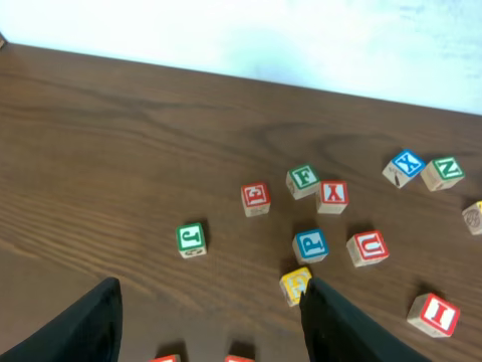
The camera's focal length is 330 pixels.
Q1. How far away from the fingertips is the green-lettered cube at (x=190, y=235)?
A1. About 28.9 cm.

